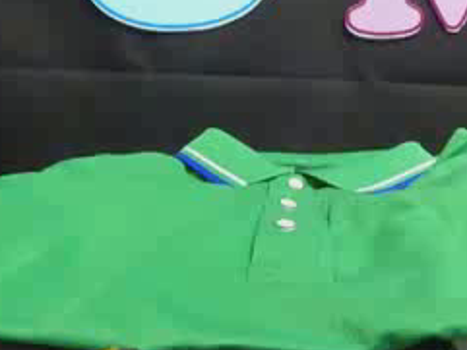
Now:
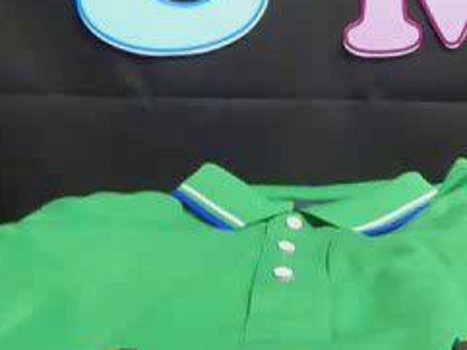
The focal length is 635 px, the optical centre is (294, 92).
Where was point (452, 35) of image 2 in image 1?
[453, 20]
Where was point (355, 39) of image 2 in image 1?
[357, 21]
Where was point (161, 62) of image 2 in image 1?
[165, 39]
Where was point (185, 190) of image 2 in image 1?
[187, 152]
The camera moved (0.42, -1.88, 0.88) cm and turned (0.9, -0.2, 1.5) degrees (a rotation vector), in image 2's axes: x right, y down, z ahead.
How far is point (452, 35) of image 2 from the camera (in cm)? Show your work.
Same point in image 1: (453, 20)
Lens distortion: too large to triangulate
Depth by eye ≈ 90.5 cm
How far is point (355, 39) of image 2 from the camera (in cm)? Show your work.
Same point in image 1: (357, 21)
Lens distortion: too large to triangulate
Depth by eye ≈ 89.5 cm
